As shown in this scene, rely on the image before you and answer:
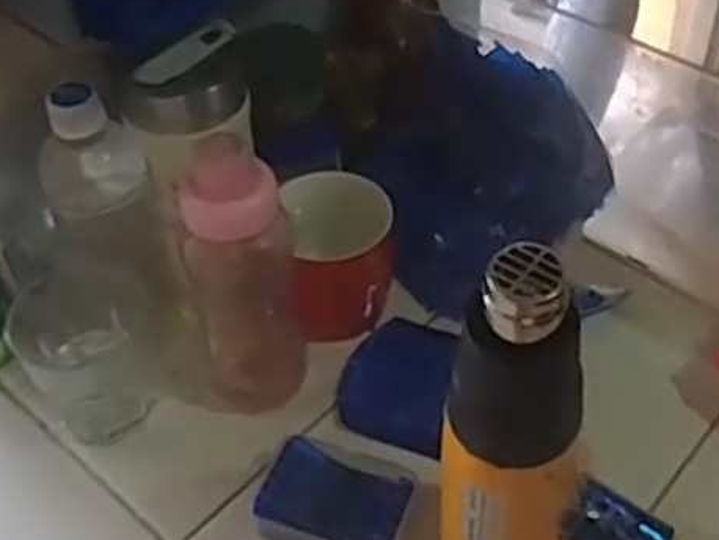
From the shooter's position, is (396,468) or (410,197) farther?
(410,197)

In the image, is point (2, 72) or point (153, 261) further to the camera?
point (153, 261)

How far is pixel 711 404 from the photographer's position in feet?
2.219

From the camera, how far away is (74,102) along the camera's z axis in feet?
1.954

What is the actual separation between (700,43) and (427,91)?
1366mm

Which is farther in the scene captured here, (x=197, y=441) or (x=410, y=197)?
(x=410, y=197)

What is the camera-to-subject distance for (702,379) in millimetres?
689

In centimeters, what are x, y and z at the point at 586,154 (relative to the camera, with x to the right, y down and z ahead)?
(15.7, -8.0, 67.8)

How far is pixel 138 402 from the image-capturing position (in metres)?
0.688

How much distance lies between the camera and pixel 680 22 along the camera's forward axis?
1971 mm

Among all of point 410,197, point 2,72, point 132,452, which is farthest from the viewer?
point 410,197

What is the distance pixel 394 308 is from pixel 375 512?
0.167 meters

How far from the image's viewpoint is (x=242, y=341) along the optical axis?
650mm

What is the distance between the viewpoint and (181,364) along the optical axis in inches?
27.36

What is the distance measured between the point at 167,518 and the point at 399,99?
352 mm

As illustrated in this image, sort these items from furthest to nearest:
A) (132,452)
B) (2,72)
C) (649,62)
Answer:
(649,62)
(132,452)
(2,72)

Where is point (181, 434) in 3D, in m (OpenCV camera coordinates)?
(-0.117, 0.107, 0.679)

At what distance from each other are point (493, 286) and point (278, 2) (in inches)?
17.37

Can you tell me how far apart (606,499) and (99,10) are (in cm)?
35.5

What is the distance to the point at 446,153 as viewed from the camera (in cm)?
76.5

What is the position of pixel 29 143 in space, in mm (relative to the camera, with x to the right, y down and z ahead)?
(-206, -80, 633)

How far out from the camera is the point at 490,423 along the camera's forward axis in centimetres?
47.0

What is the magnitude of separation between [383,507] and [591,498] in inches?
5.81
